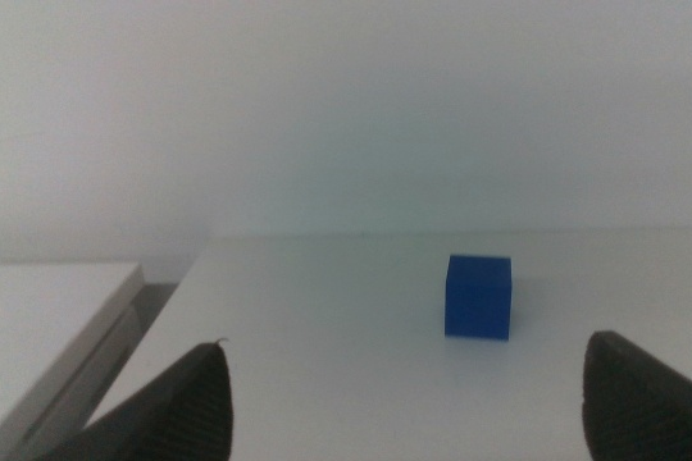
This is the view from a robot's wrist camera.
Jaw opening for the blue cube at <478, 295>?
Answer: 5.1 cm
